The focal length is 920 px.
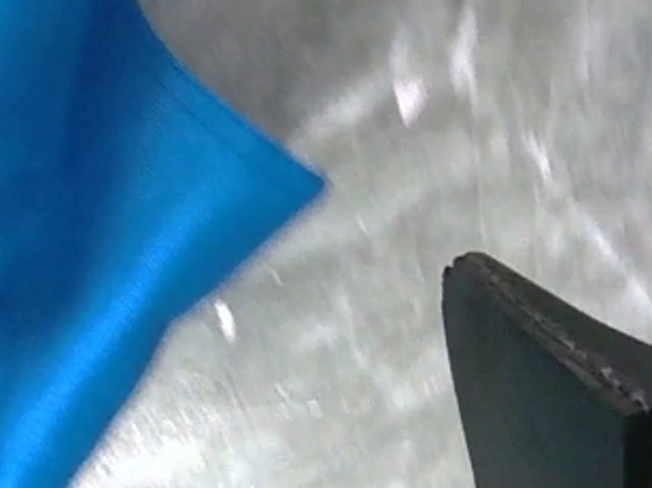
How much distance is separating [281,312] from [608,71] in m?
0.103

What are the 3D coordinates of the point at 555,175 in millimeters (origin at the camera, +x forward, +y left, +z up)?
(241, -58, 18)

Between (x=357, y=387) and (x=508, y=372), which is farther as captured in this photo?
(x=357, y=387)

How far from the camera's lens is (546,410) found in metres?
0.104

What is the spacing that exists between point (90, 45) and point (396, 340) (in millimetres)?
111

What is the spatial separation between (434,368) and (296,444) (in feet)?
0.140

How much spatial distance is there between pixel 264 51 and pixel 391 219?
0.054 m

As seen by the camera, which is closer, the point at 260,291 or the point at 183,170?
the point at 183,170

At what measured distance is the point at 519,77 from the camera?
0.767 ft

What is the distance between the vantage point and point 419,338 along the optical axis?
0.250 meters

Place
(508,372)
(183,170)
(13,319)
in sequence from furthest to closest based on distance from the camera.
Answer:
(13,319), (183,170), (508,372)

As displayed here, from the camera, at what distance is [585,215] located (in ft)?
0.802

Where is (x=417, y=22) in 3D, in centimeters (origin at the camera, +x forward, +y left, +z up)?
(22.8, -2.2, 5.5)

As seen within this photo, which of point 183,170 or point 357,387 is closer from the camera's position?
point 183,170

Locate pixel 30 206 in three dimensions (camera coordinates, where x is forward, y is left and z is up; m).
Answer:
(0.234, 0.077, 0.010)

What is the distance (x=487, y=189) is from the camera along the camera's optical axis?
0.241m

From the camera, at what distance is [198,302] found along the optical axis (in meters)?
0.243

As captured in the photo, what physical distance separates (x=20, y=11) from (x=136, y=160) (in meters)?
0.049

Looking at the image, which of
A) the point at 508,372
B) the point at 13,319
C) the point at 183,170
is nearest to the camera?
the point at 508,372

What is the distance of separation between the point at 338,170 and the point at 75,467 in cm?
10.9

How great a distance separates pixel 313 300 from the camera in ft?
0.806

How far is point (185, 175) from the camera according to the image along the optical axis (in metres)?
0.218

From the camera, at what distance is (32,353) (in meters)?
0.237
